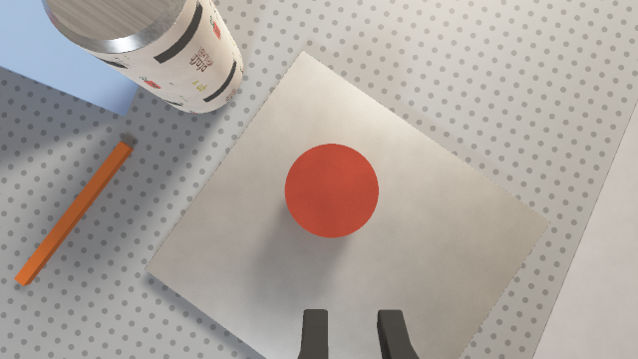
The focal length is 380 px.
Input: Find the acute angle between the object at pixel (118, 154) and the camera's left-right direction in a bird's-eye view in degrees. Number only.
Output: 53
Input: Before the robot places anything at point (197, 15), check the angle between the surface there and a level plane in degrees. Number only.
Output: 90
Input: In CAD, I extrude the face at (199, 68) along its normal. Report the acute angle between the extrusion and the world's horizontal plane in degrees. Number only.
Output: 0
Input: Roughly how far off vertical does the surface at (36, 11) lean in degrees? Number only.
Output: 40
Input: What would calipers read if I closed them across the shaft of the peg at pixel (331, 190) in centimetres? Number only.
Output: 5
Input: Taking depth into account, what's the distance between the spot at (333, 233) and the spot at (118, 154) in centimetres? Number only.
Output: 17
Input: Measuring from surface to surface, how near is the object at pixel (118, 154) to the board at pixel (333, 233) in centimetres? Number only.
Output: 6
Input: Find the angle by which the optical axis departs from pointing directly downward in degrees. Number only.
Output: 3
